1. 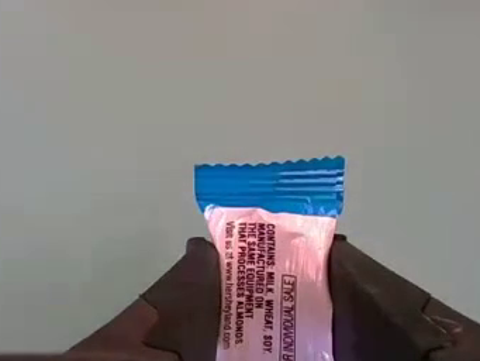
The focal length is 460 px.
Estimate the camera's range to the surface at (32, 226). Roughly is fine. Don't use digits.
Twenty-two centimetres
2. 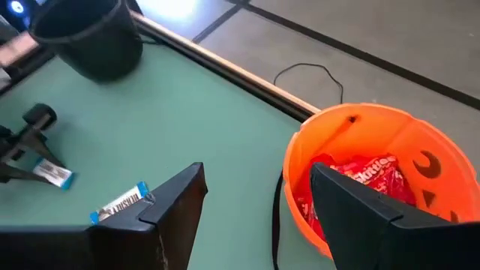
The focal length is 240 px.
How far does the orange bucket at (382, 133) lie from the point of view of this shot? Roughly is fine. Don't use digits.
Thirty centimetres
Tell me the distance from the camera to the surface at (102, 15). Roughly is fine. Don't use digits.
Fifty-six centimetres
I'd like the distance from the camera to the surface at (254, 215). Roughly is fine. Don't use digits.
Thirty-seven centimetres
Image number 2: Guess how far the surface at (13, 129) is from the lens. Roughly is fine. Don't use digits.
Fifty centimetres
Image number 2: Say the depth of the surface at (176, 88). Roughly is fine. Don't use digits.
Fifty-one centimetres
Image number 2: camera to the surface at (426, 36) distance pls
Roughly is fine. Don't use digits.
One hundred fifty-six centimetres
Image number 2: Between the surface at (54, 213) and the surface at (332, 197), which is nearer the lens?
The surface at (332, 197)
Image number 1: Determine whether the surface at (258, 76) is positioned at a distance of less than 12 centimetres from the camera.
No
